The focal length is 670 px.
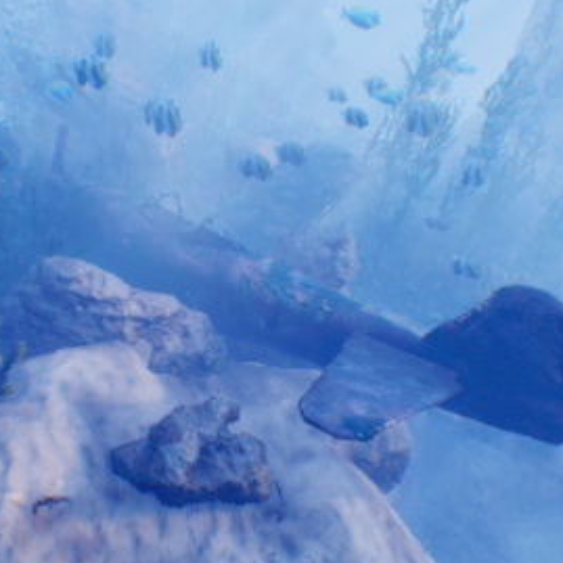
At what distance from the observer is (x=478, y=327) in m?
8.43

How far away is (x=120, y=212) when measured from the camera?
39.8ft

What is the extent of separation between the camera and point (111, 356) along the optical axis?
28.8ft

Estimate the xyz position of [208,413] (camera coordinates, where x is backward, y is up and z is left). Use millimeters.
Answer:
(-7268, -1483, 837)

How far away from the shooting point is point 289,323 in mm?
9923

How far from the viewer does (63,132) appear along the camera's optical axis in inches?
556

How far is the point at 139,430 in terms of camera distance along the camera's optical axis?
781cm

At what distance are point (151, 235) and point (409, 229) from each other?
9326mm

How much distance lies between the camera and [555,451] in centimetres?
1482

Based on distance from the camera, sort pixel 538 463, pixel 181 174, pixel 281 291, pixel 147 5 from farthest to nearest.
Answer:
pixel 147 5 > pixel 181 174 > pixel 538 463 > pixel 281 291

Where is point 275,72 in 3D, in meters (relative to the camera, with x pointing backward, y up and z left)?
(-34.90, 10.40, 0.52)

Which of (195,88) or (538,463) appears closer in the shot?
(538,463)

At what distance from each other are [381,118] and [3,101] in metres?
29.6

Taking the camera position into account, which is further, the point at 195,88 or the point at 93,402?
the point at 195,88

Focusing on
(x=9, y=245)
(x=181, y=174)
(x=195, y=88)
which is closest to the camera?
(x=9, y=245)

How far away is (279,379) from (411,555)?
3227 mm

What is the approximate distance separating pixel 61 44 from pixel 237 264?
56.2 ft

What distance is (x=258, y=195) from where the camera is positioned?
1555 centimetres

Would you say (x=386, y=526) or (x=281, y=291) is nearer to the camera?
(x=386, y=526)

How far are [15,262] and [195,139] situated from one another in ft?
43.7

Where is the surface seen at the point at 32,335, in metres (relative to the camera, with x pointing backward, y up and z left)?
(-9.21, -0.80, 3.58)

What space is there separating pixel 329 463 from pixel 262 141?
1183cm

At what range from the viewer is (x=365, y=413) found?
7247mm
